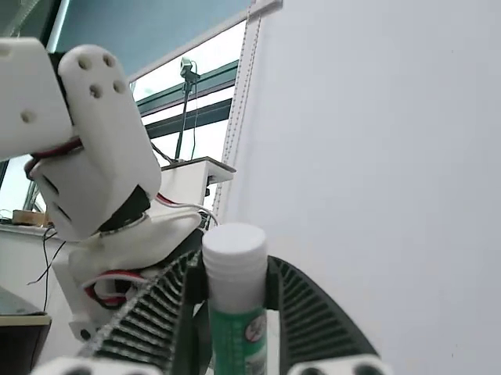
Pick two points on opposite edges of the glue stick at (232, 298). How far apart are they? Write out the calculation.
True size: about 1.8 cm
Opposite edges: (209, 298), (264, 298)
Apparent size = 264 - 209 = 55 px
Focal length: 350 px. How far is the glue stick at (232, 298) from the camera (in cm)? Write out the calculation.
Distance = focal length * true size / apparent size = 350 * 1.8 / 55 = 11.5 cm
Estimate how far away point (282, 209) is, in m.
0.604
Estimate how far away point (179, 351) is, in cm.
8.3
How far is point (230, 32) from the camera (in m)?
0.876
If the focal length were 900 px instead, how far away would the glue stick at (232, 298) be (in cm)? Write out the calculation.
Distance = focal length * true size / apparent size = 900 * 1.8 / 55 = 29.5 cm
